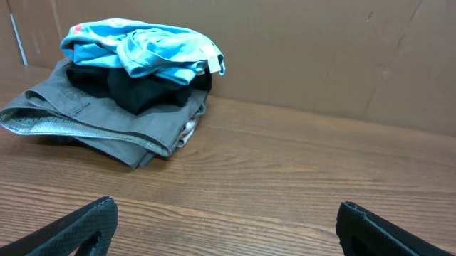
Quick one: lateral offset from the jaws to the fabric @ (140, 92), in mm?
124 mm left
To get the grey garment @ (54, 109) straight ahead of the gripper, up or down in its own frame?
down
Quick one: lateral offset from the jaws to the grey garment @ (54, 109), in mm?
232 mm left
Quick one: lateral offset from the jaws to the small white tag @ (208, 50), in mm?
34 mm left
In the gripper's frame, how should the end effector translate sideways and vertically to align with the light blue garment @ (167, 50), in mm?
90 mm left and 26 mm up
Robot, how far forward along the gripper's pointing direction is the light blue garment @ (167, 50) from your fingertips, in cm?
approximately 28.0 cm
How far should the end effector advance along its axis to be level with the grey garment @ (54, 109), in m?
approximately 0.214 m
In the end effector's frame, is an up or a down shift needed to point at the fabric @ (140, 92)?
down
